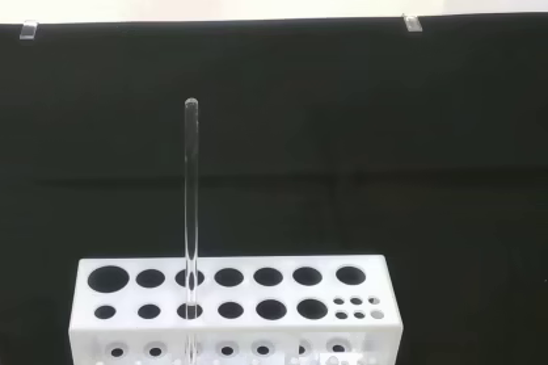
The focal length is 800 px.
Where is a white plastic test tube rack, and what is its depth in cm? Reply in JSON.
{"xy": [298, 335], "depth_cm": 54.8}
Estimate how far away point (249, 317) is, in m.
0.55
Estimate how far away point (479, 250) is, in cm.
72.9
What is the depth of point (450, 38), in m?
1.02
